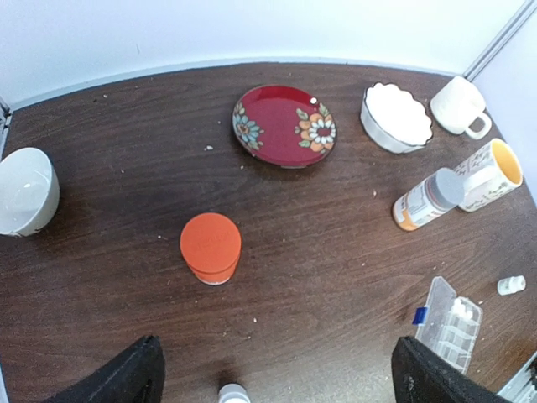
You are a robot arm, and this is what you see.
From the camera's view, is the claim 'the cream mug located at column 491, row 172 is not right of the orange cap located at column 210, row 243' mistaken?
Answer: Yes
A gripper starting at the camera moves straight at a fixed speed. Which of the orange cap located at column 210, row 243 or the cream mug takes less time to reach?
Answer: The orange cap
Horizontally in the camera view, the space between the cream mug and the orange cap located at column 210, row 243 lies on which side of the cream mug, right or left?
Answer: Left
Viewed upside down, would the orange cap located at column 210, row 243 look higher in the photo than the cream mug?
Answer: Yes
If the screen darkens row by row starting at the top, which of the cream mug or the small white bottle located at column 230, row 392 goes dark first?
Answer: The cream mug
Does a band rising from the image's bottom edge touch the small white bottle located at column 230, row 392 before it touches the orange cap located at column 210, row 243?
Answer: Yes
